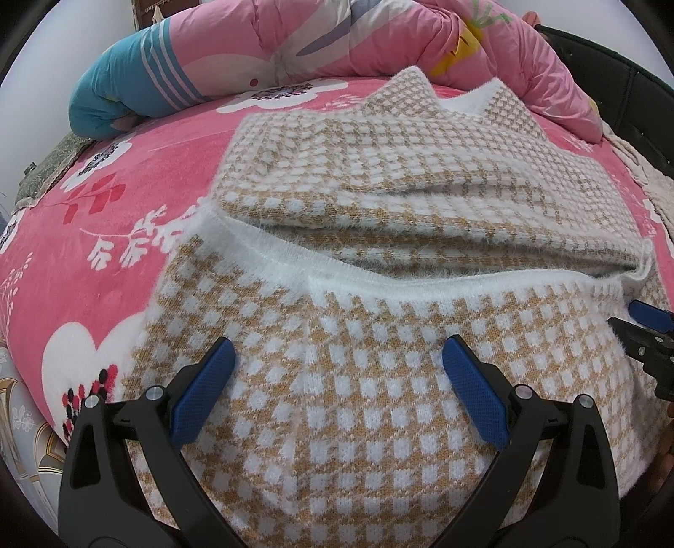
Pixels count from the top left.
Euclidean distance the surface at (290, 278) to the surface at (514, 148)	8.8 inches
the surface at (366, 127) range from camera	7.2 inches
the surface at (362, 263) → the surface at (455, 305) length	2.0 inches
